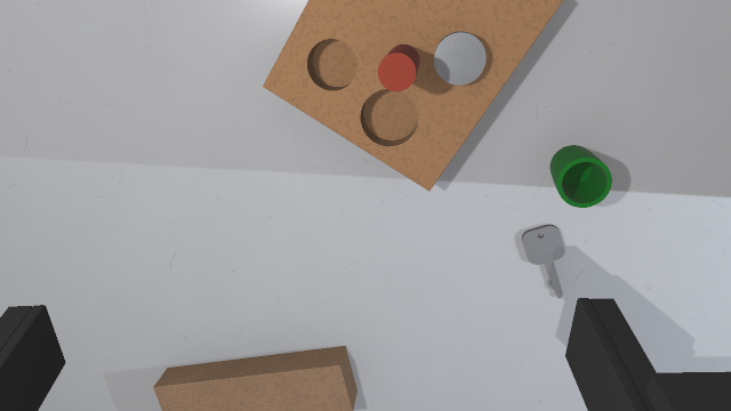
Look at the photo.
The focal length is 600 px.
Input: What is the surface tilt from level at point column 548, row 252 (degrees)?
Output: about 0 deg
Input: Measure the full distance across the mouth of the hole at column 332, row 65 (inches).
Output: about 1.3 in
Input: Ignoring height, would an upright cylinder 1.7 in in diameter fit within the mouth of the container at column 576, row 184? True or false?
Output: false
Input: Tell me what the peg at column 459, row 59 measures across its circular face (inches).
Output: about 1.2 in
